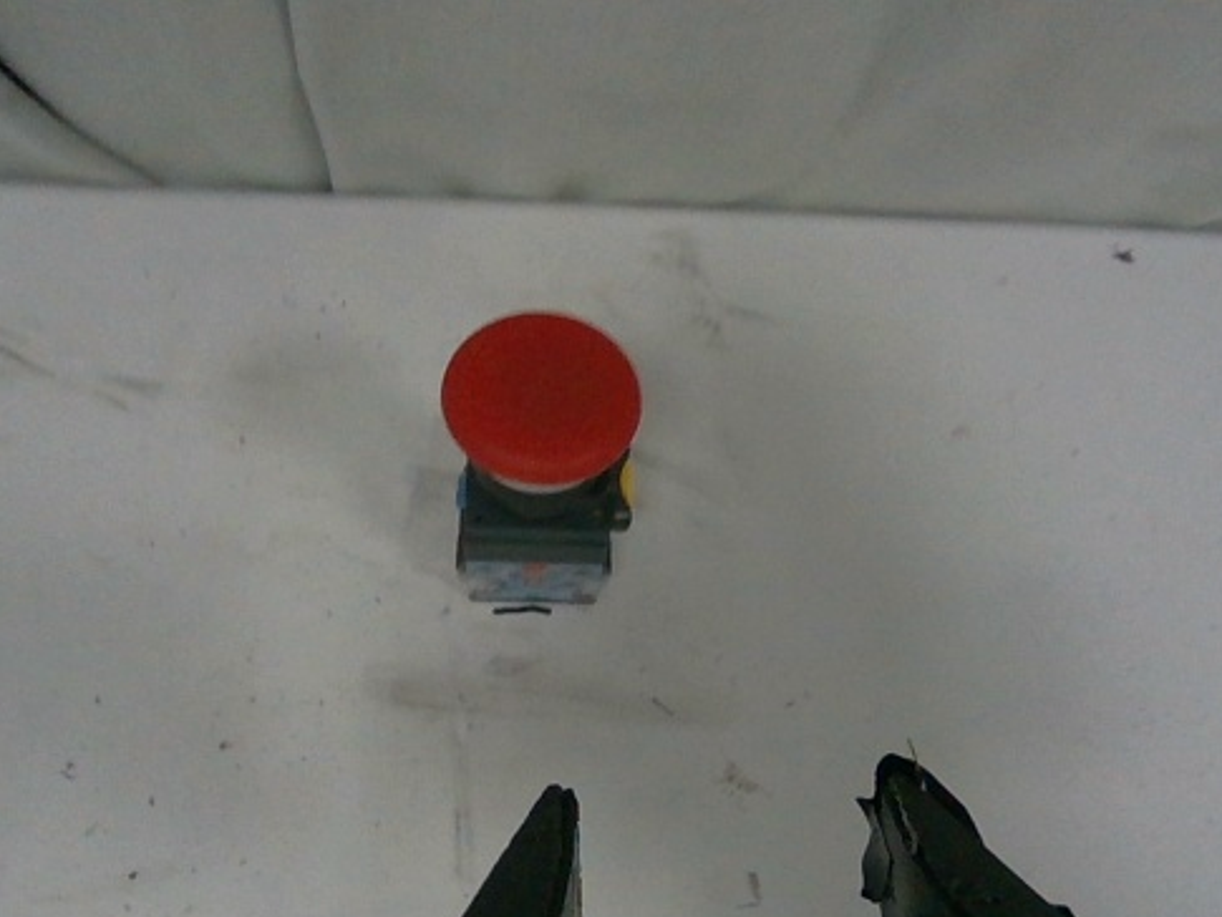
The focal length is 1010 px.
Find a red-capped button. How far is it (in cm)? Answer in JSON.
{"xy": [537, 391], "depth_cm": 20.0}
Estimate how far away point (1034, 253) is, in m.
0.325
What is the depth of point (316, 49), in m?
0.239
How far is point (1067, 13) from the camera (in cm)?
23.8
